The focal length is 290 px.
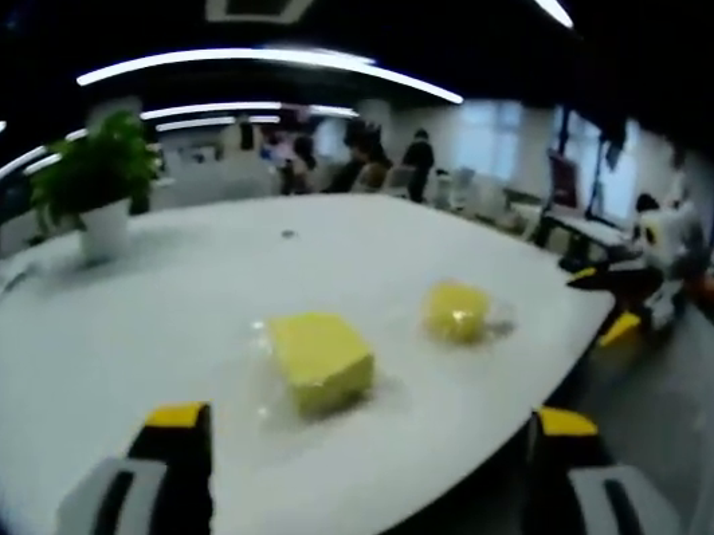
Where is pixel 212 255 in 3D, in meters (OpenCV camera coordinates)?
(-0.280, -0.026, 0.496)

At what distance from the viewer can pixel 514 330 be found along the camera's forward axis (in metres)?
0.329

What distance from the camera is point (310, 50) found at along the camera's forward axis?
3300mm

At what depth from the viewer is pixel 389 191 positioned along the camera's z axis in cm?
315.5

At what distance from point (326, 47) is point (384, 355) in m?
4.749

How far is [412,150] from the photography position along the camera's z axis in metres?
3.391

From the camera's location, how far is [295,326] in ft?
0.805

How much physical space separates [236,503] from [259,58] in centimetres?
503.9

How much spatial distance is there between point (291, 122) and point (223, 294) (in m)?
3.292

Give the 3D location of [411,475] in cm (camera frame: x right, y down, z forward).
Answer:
(3.6, 14.4, 15.4)

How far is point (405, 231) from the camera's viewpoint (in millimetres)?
744

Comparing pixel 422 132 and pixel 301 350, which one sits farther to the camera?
pixel 422 132

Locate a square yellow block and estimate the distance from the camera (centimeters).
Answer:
(318,361), 20.5 centimeters

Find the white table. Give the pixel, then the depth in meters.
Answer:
(132, 318), 0.283 meters

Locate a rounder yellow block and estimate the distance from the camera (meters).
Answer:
[455,311], 0.306 meters

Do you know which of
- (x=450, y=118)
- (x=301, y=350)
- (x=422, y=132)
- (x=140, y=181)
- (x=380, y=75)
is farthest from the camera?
(x=450, y=118)

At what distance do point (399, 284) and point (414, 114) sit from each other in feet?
19.999

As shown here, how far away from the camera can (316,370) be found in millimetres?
196

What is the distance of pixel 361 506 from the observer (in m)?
0.131

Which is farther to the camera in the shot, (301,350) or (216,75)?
(216,75)
